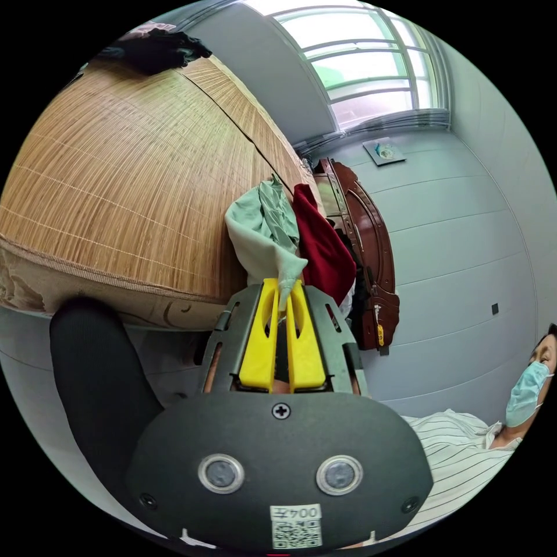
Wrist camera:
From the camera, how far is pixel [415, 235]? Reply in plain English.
From the viewpoint of this photo, pixel [415, 235] is 147.0 centimetres away.
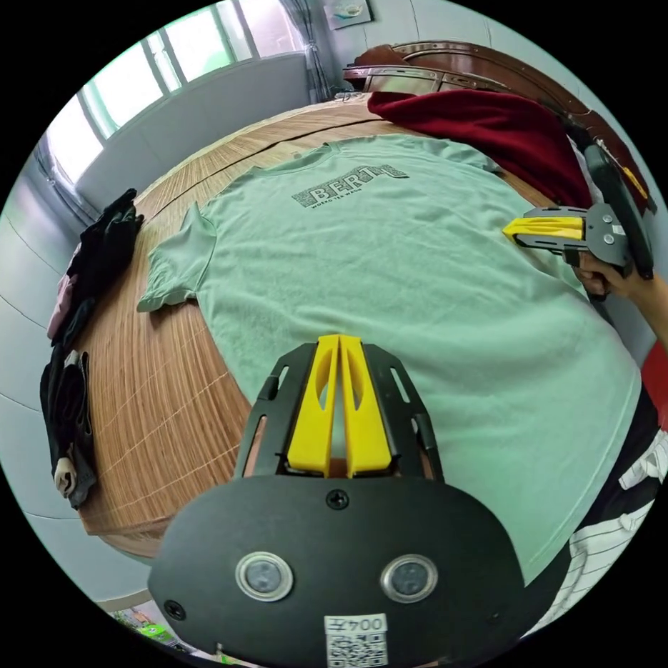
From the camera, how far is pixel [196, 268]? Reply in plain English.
From the viewpoint of this photo, pixel [196, 268] is 28.5 centimetres away.
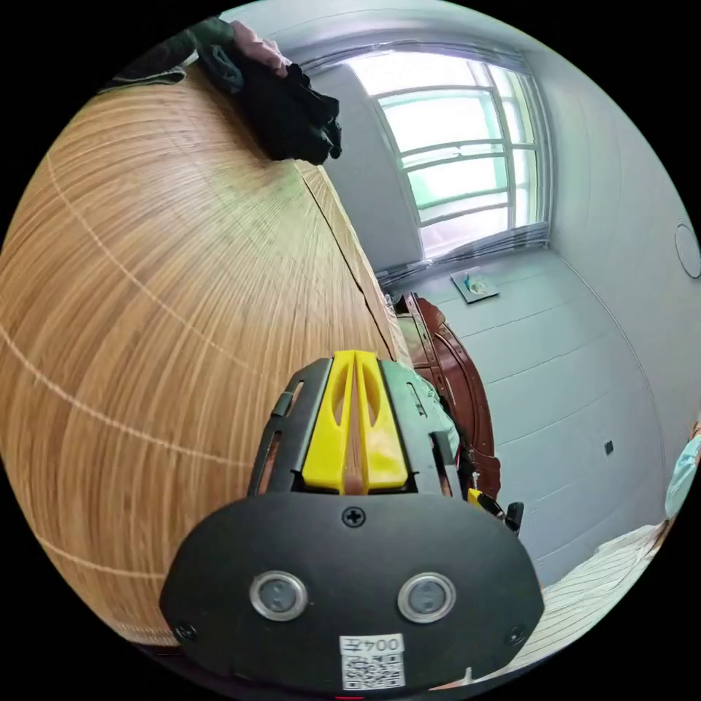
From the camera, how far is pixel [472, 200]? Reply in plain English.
From the viewpoint of this photo, pixel [472, 200] is 200.4 centimetres away.
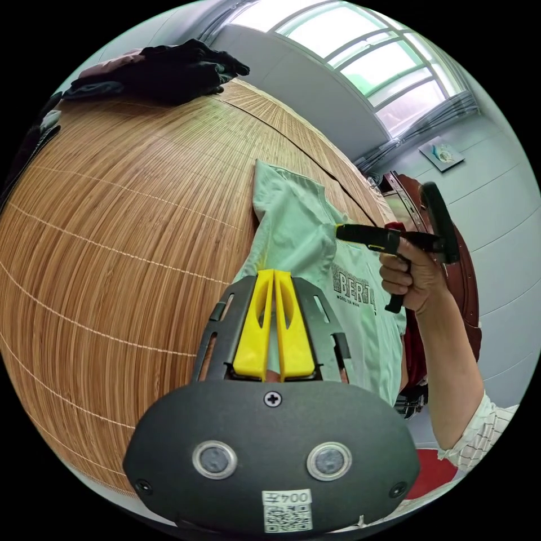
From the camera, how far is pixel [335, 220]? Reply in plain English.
From the viewpoint of this photo, pixel [335, 220] is 39.0 centimetres away.
